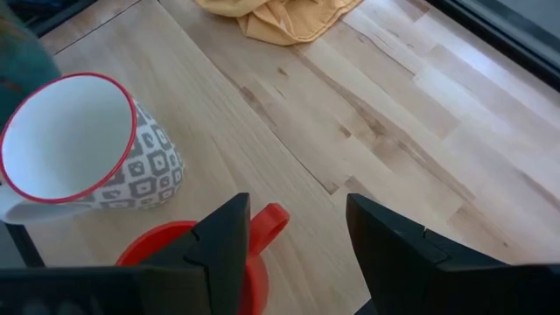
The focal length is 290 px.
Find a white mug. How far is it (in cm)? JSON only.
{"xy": [90, 157], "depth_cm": 17.9}
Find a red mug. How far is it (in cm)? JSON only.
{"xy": [269, 222], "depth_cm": 17.5}
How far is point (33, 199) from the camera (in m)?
0.161
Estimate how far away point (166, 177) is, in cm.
22.7
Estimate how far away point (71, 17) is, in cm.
34.5
